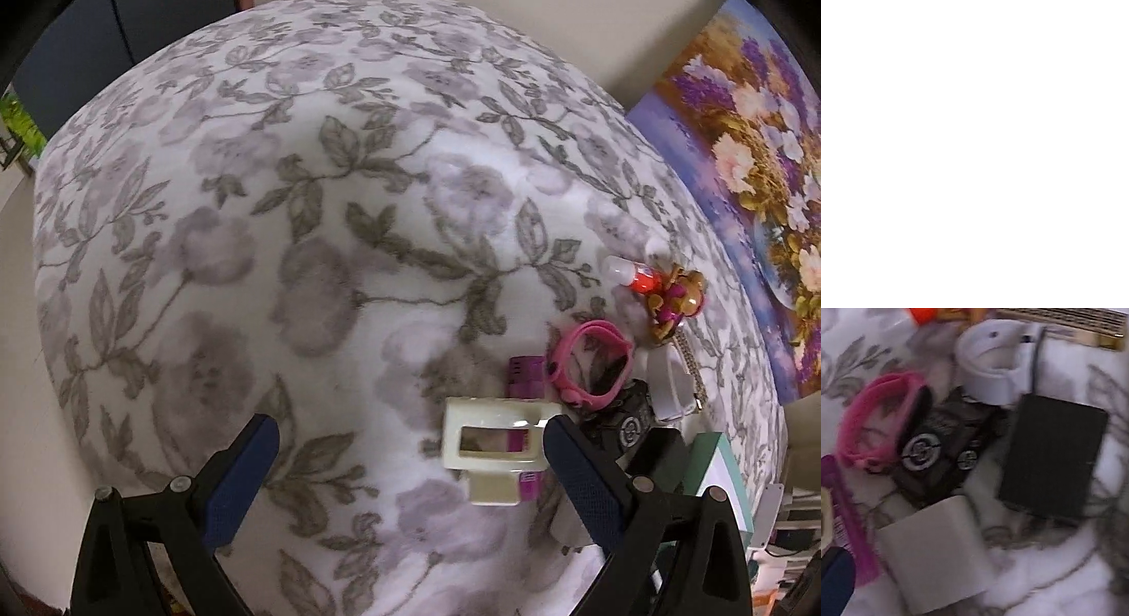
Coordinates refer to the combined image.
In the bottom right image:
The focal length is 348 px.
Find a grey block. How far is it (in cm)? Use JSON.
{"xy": [936, 559], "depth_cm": 13.8}
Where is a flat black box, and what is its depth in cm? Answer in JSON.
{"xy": [1051, 463], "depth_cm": 14.5}
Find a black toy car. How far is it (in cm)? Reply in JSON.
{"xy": [938, 447], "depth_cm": 16.0}
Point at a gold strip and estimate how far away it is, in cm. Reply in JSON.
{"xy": [1064, 318], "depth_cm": 19.1}
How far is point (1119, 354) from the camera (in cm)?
19.0
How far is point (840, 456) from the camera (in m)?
0.191
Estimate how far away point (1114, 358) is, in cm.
18.9
